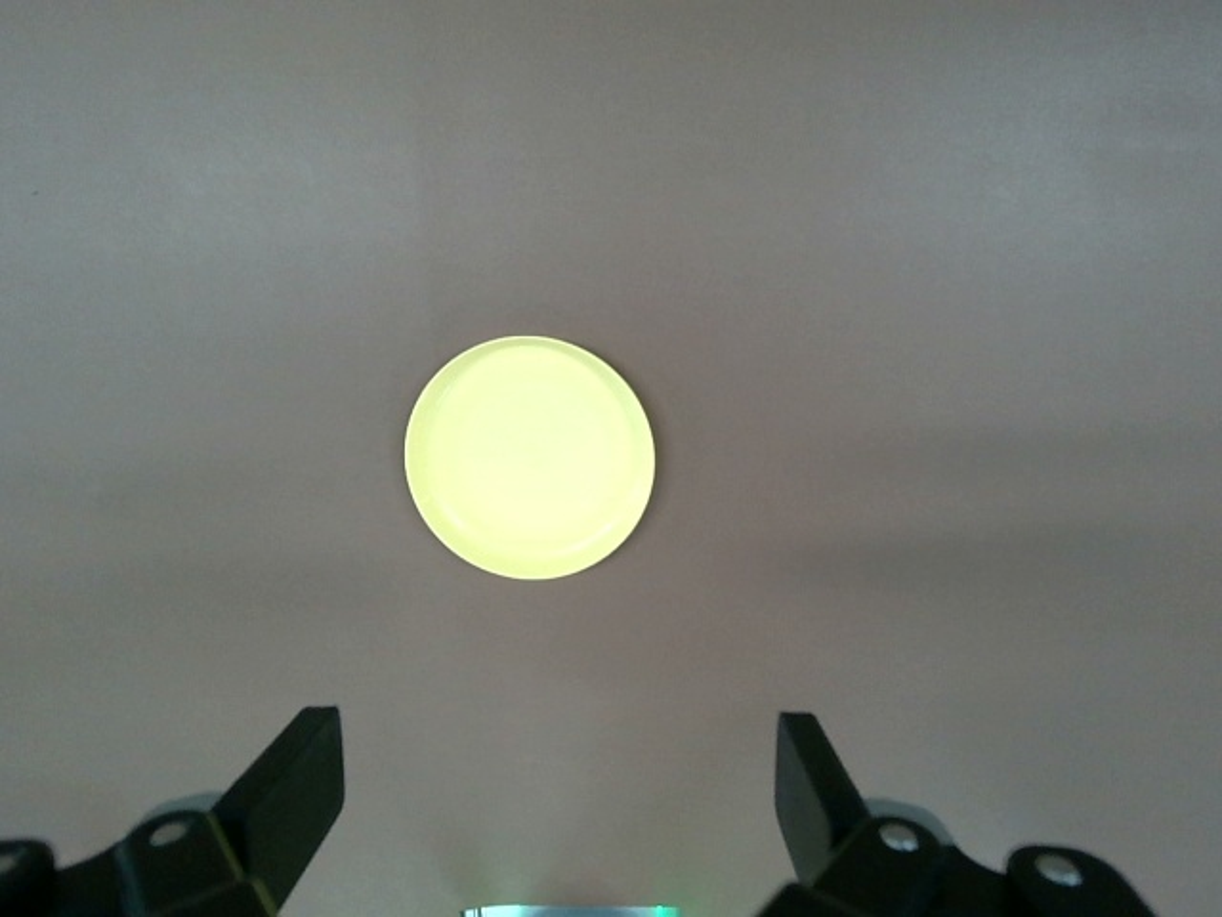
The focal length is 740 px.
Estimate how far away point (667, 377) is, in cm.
54.8
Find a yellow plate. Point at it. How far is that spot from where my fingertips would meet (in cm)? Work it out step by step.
Where the fingertips would meet: at (567, 730), depth ≈ 16.4 cm
Yellow plate: at (529, 459), depth ≈ 56.2 cm
Forward = object depth − fingertip depth = 56.2 − 16.4 = 39.8 cm
Right of the fingertips ≈ -5.4 cm
Down from the fingertips ≈ -6.1 cm
Straight-line distance = √(forward² + right² + down²) = √(39.8² + (-5.4)² + (-6.1)²) = 40.6 cm
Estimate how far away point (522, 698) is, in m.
0.614
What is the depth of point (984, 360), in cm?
53.8
